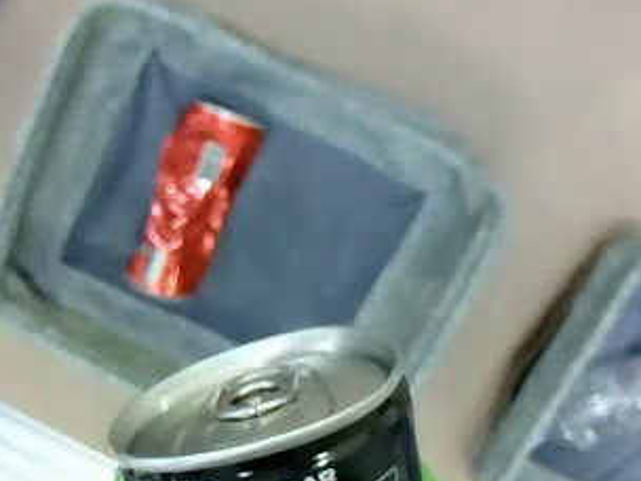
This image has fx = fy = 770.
Teleop here, how wide is the red can at <211, 146> so I can set the jaws? Answer in a sentence.
=> I'd put it at 4.8 cm.
Between the red can at <211, 146> and the black-and-silver can at <268, 460>, which is further from where the shot was taken? Tell me briefly.
=> The red can, by depth.
Can you estimate how long the red can at <211, 146> is? Tell me briefly.
=> 12.4 cm, roughly.
